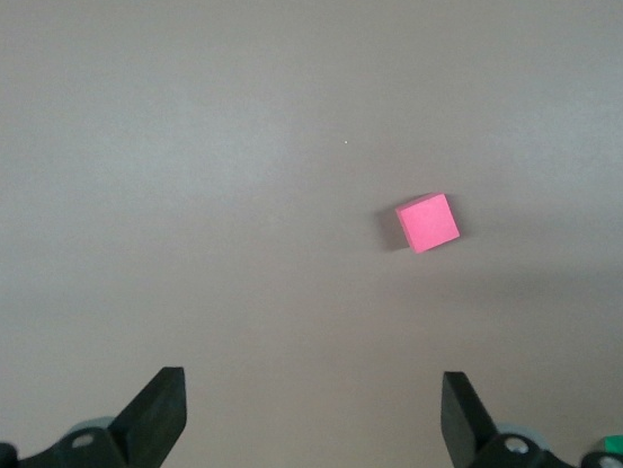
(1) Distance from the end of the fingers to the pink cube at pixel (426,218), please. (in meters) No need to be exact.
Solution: about 0.42m
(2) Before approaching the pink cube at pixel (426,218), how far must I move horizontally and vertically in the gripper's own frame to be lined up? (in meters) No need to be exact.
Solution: 0.12m to the right; 0.04m up
